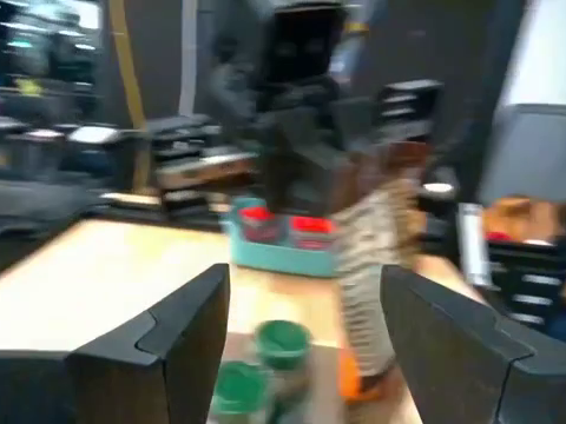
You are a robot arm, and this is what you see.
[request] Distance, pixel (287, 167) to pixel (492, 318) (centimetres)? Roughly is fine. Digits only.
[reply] 14
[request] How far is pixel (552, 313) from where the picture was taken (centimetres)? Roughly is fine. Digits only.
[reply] 79
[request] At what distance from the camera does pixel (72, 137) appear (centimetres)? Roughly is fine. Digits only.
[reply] 191
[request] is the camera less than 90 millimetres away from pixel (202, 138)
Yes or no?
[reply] no
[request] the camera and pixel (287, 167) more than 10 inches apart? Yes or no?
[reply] no
